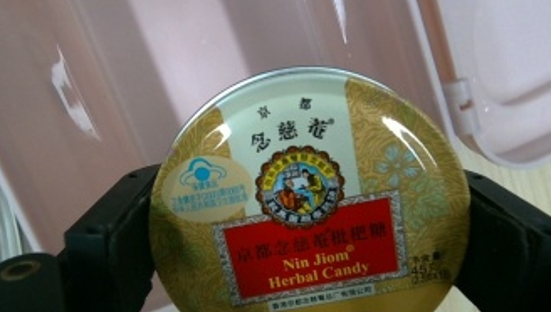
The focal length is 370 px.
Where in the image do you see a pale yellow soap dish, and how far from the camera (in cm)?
This photo doesn't show any pale yellow soap dish.

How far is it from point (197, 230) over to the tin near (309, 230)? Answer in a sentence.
I get 2.2 centimeters.

